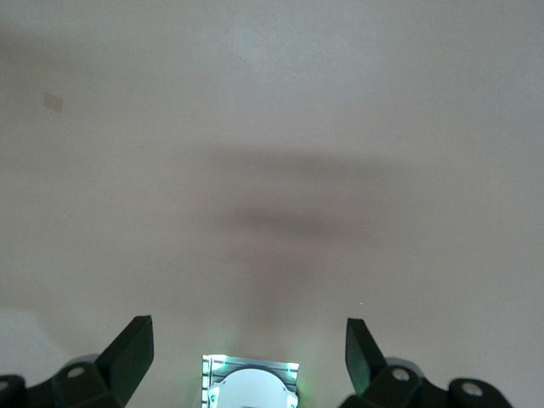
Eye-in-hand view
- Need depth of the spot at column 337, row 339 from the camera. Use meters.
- 0.63 m
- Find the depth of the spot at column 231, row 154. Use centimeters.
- 53 cm
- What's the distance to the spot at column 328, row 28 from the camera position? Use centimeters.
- 46 cm
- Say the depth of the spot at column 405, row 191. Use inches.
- 21 in
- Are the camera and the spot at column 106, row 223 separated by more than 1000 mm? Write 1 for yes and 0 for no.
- 0
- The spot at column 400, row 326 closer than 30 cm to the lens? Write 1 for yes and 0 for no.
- 0
